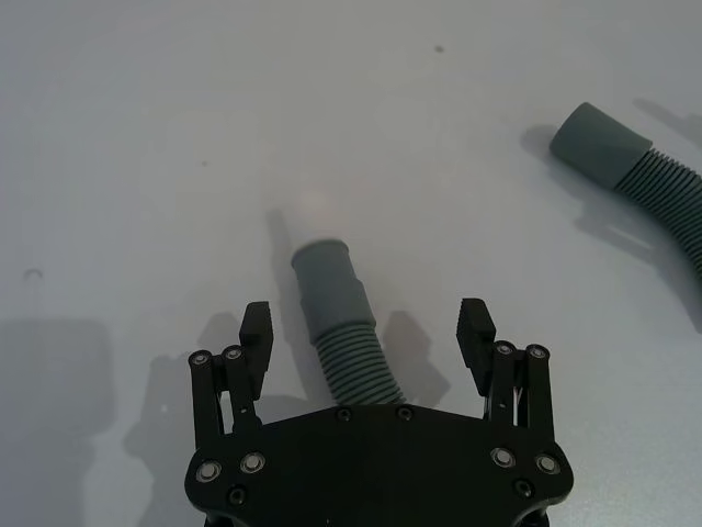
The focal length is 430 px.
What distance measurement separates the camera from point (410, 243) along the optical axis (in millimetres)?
203

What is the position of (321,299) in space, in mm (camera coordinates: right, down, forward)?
(-11, 13, 165)

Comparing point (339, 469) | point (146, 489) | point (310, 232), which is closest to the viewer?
point (339, 469)

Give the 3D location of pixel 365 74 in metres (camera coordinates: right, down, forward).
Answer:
(0.009, -0.109, 0.245)

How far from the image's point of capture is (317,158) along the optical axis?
8.47 inches

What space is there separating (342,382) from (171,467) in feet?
0.218

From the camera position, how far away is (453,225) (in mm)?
212

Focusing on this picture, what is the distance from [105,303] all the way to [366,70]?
0.598 ft

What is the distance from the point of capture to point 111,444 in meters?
0.150

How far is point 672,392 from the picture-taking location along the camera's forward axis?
191 millimetres

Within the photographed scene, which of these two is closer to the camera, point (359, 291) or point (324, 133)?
point (359, 291)

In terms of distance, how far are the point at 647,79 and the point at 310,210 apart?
24.7 cm

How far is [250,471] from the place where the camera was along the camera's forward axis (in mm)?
99

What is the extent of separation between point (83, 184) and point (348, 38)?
167 millimetres

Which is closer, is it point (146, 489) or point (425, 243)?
point (146, 489)

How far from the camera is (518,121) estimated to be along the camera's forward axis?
24.8 cm

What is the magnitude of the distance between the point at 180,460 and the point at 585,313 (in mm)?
185

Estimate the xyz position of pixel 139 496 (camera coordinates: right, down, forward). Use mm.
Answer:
(-71, 78, 144)

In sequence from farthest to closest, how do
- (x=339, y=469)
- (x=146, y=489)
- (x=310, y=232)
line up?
(x=310, y=232) > (x=146, y=489) > (x=339, y=469)

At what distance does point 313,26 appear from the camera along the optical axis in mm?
254

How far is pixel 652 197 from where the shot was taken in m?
0.209

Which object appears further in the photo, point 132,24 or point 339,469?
point 132,24

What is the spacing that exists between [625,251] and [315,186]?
16.3cm
